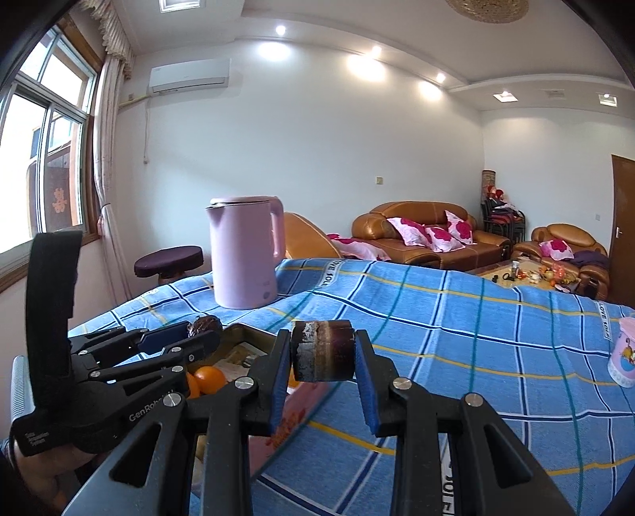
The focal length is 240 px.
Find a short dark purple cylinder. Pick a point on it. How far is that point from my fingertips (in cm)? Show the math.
Where the fingertips would meet: pixel (322, 340), depth ≈ 12.9 cm
Short dark purple cylinder: pixel (323, 359), depth ≈ 10.8 cm
Forward = object depth - fingertip depth = 10.8 - 12.9 = -2.1 cm
Right of the fingertips ≈ 0.0 cm
Down from the fingertips ≈ 0.3 cm
Distance = √(forward² + right² + down²) = √((-2.1)² + 0.0² + 0.3²) = 2.1 cm
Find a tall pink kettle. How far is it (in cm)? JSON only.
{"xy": [244, 254], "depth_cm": 43.1}
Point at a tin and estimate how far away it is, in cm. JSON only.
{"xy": [246, 331], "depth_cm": 32.2}
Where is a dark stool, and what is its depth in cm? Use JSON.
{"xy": [168, 256], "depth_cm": 167.8}
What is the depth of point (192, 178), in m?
1.87
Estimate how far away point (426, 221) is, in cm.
267.2
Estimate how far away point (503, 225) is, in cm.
288.7
